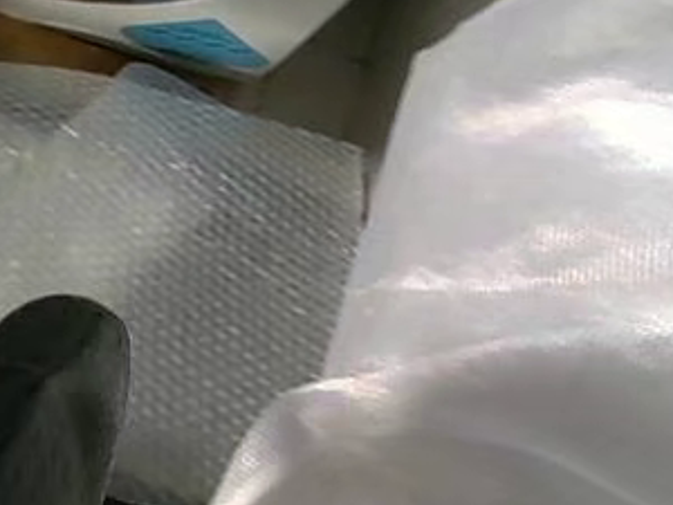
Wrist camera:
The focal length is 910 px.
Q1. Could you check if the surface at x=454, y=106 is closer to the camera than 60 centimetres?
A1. yes

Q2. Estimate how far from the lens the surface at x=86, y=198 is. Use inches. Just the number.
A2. 20.8

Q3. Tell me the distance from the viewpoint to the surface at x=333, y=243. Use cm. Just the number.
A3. 57.9

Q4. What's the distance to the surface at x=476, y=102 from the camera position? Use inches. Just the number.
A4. 11.9

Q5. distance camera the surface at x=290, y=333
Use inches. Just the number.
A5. 21.3

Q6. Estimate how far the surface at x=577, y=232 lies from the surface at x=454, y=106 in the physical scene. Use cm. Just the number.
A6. 10.3

